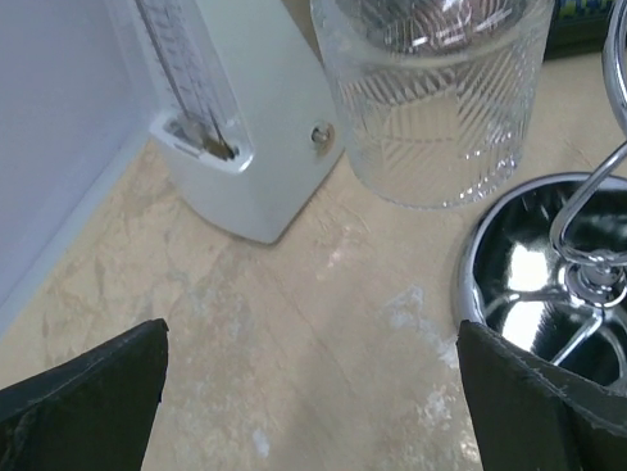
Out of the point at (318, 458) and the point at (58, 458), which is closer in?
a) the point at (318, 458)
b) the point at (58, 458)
b) the point at (58, 458)
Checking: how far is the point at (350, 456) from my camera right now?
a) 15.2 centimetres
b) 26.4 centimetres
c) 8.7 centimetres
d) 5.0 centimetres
b) 26.4 centimetres
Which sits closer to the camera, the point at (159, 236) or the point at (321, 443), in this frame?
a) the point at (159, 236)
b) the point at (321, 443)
b) the point at (321, 443)
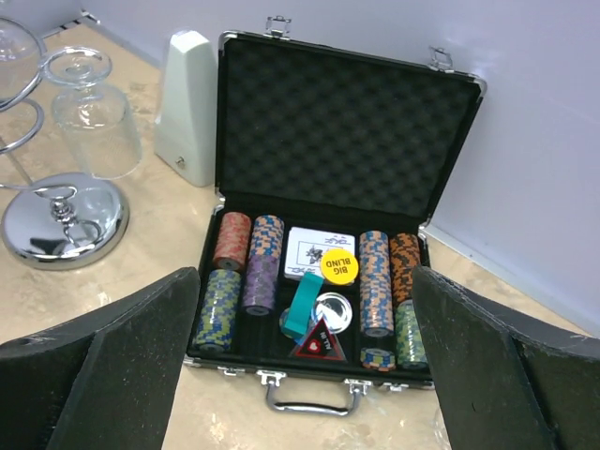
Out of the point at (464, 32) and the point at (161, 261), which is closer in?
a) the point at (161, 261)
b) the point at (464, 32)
b) the point at (464, 32)
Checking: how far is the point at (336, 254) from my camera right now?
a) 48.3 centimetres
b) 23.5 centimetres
a) 48.3 centimetres
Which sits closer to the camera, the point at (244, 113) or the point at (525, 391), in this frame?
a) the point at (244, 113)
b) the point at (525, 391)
b) the point at (525, 391)
